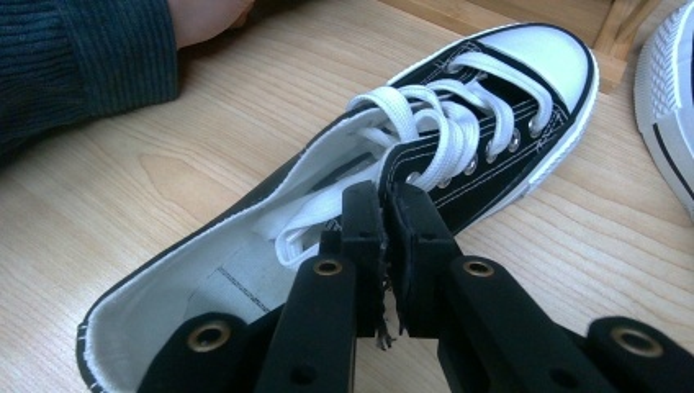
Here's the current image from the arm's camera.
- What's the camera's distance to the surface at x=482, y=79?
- approx. 154 millimeters
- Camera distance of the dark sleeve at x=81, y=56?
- approx. 162 millimeters
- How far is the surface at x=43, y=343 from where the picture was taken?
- approx. 160 millimeters
